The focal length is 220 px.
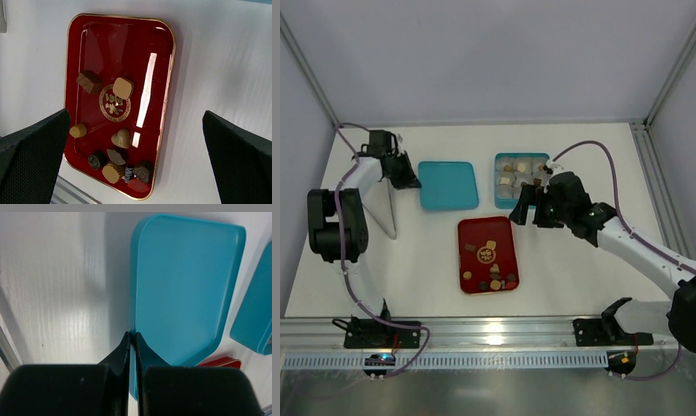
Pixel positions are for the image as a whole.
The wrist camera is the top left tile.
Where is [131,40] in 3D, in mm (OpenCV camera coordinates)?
(-6, -81, 287)

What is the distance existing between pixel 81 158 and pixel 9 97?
21.8cm

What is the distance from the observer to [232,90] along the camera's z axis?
23.8 cm

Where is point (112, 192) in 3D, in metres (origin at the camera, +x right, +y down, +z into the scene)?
(-0.037, 0.142, 0.355)

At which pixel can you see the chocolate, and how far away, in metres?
[124,88], 0.293 metres

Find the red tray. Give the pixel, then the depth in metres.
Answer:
(156, 67), 0.276 metres

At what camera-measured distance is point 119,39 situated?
11.67 inches

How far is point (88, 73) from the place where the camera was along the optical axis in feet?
1.069

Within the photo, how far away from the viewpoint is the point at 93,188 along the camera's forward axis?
14.83 inches

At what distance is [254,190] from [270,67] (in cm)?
17.2

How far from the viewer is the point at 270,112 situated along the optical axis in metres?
0.223

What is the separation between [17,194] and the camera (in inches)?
3.54

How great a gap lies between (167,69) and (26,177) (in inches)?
8.07

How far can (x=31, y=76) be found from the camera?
40.8 cm

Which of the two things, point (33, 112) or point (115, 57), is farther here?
point (33, 112)

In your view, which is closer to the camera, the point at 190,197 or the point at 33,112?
the point at 190,197

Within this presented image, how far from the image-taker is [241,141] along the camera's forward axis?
95 millimetres

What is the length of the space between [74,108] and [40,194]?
0.253 meters

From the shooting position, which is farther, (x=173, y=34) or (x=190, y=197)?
(x=190, y=197)
